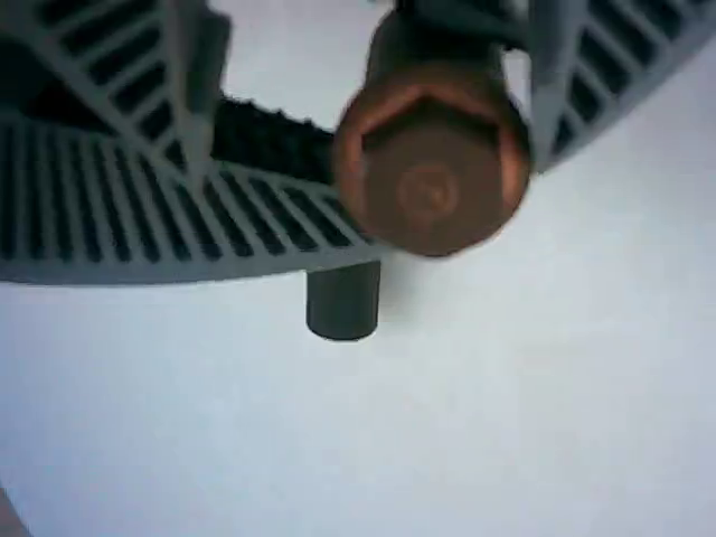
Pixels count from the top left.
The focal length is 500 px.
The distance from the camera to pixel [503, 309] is 24.5cm.
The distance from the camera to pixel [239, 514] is 42.0cm.
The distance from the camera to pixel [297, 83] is 23.0cm.
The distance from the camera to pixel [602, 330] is 23.0cm.
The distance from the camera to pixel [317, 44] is 21.7cm.
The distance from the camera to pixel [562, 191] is 20.7cm.
